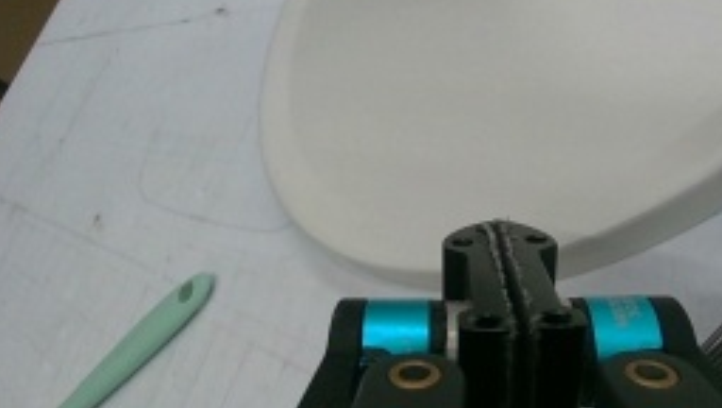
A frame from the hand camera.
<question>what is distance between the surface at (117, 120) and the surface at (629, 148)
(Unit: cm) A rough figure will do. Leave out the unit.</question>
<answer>30</answer>
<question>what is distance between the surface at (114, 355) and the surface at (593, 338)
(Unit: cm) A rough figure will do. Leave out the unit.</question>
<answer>20</answer>
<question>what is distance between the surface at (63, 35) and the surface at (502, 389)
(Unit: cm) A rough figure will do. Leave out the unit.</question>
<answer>53</answer>
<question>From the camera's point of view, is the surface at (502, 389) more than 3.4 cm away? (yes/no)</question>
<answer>Yes</answer>
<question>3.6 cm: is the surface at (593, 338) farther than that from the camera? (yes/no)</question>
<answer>Yes</answer>
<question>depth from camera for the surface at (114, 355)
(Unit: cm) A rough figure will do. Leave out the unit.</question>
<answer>23</answer>
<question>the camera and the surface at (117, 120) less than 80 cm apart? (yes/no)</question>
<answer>Yes</answer>
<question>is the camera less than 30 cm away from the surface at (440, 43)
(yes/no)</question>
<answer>Yes</answer>
